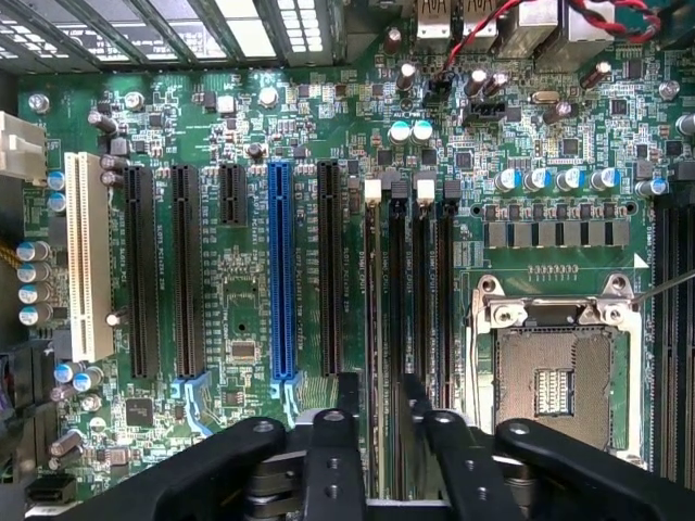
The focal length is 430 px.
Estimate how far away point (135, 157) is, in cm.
18.6
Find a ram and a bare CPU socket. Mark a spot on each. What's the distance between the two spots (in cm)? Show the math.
Ram: at (376, 293), depth ≈ 18.4 cm
Bare CPU socket: at (554, 380), depth ≈ 18.4 cm
Difference across the image ≈ 8.6 cm
Depth difference = 18.4 - 18.4 = 0.0 cm
Distance = sqrt(difference across the image^2 + depth difference^2) = sqrt(8.6^2 + 0.0^2) = 8.6 cm
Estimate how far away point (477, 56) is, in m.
0.181
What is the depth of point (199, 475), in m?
0.081
